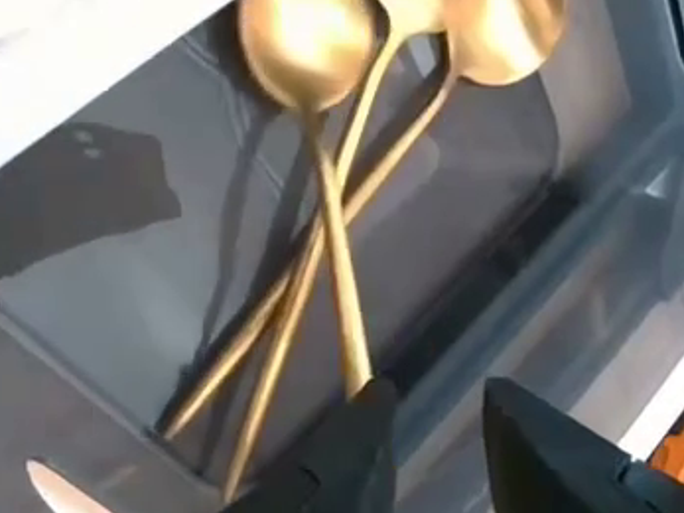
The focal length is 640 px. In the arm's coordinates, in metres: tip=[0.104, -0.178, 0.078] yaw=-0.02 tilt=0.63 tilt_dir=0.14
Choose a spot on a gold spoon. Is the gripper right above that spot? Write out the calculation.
Gold spoon: at (507, 18)
Spot straight below the gripper: (243, 289)
Error right in the picture ~ 0.082 m
Error up in the picture ~ 0.076 m
Picture right, in the arm's axes = (cos(yaw), sin(yaw)) = (cos(-0.02), sin(-0.02)) = (1.000, -0.020)
Picture up, in the arm's axes = (-sin(yaw), cos(yaw)) = (0.020, 1.000)
Move = error right * picture right + error up * picture up = 0.082 * (1.000, -0.020) + 0.076 * (0.020, 1.000) = (0.084, 0.074) m
Target = tip + move = (0.104, -0.178) + (0.084, 0.074) = (0.188, -0.104) m
Length of the move = sqrt(0.084**2 + 0.074**2) = 0.112 m
Lined up (within 0.02 m)? 0.112 >= 0.02, so no
